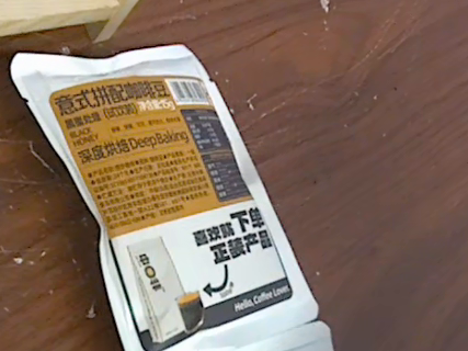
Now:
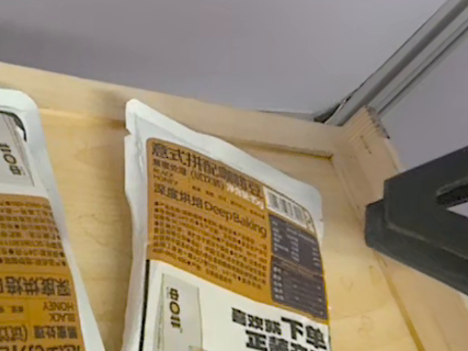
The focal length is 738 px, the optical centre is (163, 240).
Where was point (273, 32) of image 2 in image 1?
out of view
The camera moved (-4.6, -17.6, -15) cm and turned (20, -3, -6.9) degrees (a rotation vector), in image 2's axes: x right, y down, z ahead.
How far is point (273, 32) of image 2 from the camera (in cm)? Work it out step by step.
In image 1: out of view, so can't triangulate
Depth ≈ 63.3 cm
